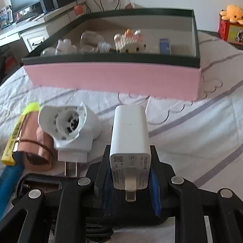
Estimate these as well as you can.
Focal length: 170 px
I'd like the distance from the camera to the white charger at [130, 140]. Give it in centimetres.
Close to 9.2 centimetres.

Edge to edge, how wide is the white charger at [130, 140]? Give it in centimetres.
About 2.2 centimetres across.

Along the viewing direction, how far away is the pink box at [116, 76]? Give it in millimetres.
That's 201 millimetres.

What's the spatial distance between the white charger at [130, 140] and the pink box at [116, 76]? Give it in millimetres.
I'd say 125 millimetres.

